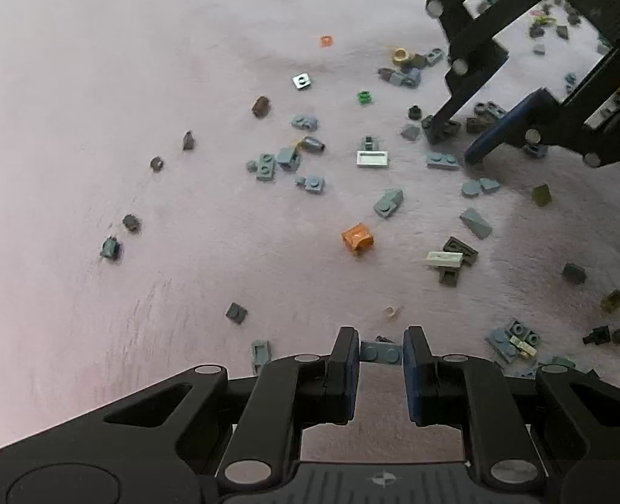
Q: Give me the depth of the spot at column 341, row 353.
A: 117 millimeters
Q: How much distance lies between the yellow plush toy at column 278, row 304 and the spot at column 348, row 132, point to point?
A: not in this picture
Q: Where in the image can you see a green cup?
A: can't see any green cup
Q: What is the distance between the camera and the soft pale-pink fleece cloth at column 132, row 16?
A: 342 millimeters
